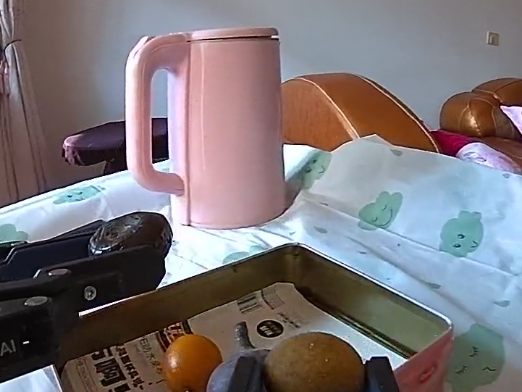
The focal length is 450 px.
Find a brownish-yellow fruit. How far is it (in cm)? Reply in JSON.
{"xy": [313, 372], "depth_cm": 10.9}
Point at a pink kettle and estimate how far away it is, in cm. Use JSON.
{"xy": [224, 111], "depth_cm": 43.2}
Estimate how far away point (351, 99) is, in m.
1.406
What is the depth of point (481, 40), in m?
2.549
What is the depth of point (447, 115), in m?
2.601
